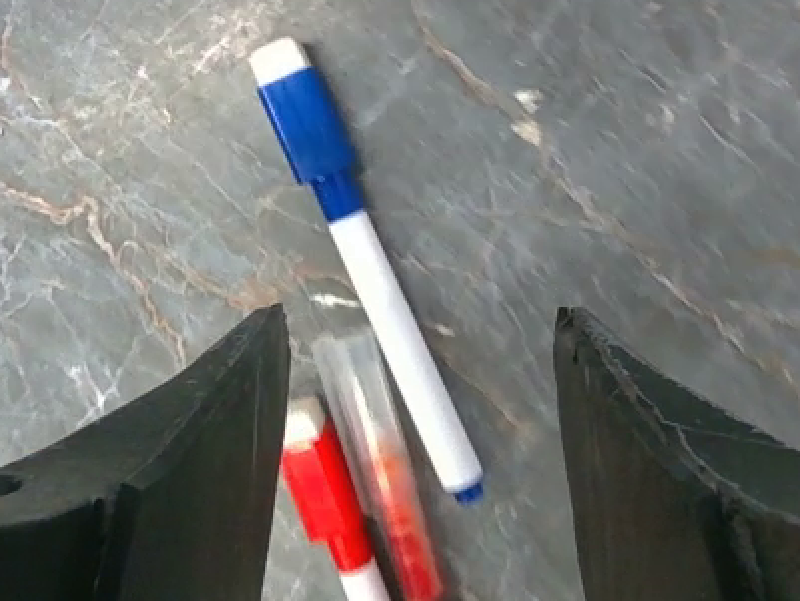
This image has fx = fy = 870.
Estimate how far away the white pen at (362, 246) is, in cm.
19.2
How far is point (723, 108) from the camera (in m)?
0.191
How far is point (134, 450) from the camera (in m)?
0.086
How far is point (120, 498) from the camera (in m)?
0.071
